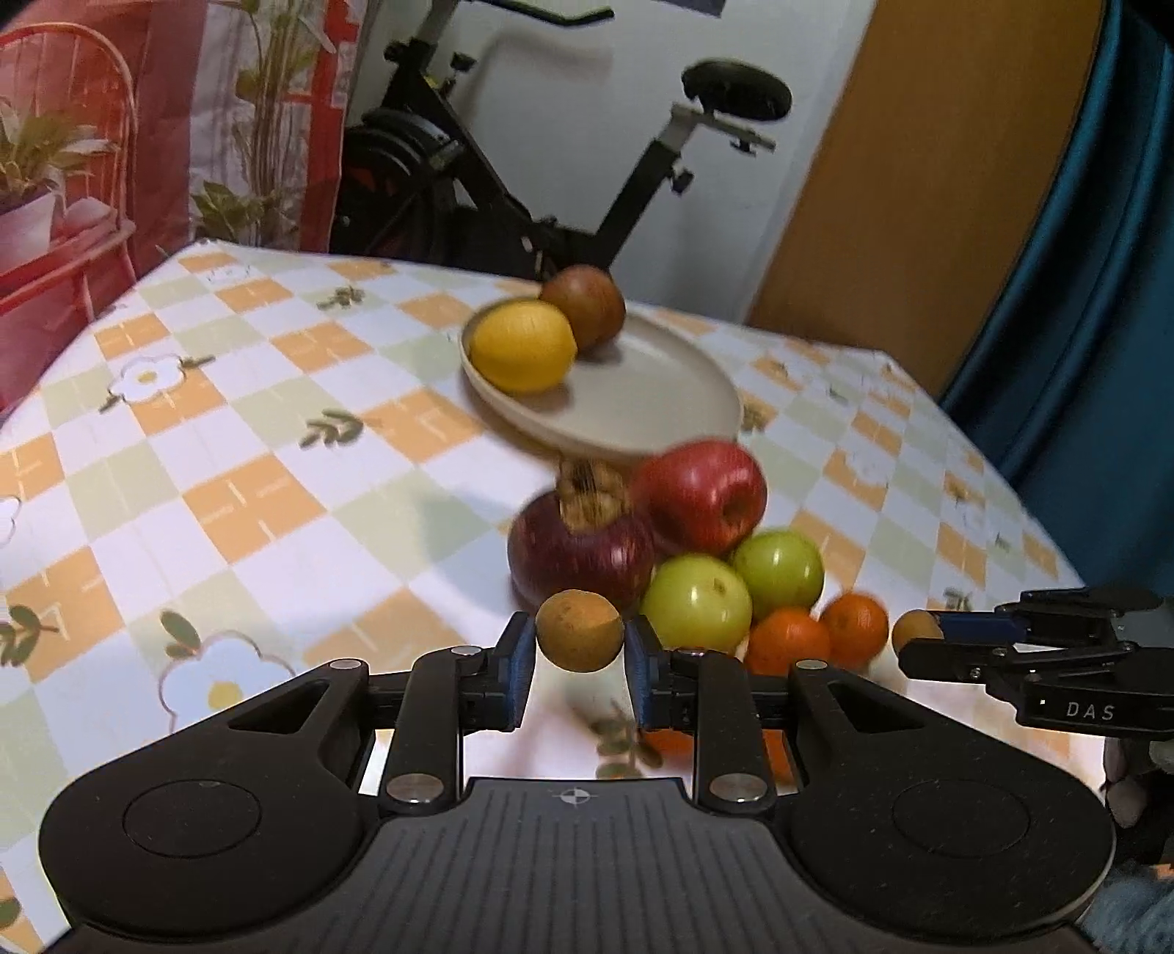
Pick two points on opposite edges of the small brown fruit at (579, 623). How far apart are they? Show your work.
Real size ≈ 2.3 cm
Opposite edges: (579, 590), (579, 672)
Size in pixels = 672 - 590 = 82 px
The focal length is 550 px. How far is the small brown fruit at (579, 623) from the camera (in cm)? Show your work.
Depth = focal length × real size / size in pixels = 550 × 2.3 / 82 = 15.4 cm
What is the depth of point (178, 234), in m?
0.64
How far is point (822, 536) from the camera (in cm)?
31.8
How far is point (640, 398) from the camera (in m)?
0.37
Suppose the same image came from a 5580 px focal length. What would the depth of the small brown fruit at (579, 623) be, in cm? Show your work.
Depth = focal length × real size / size in pixels = 5580 × 2.3 / 82 = 156.5 cm
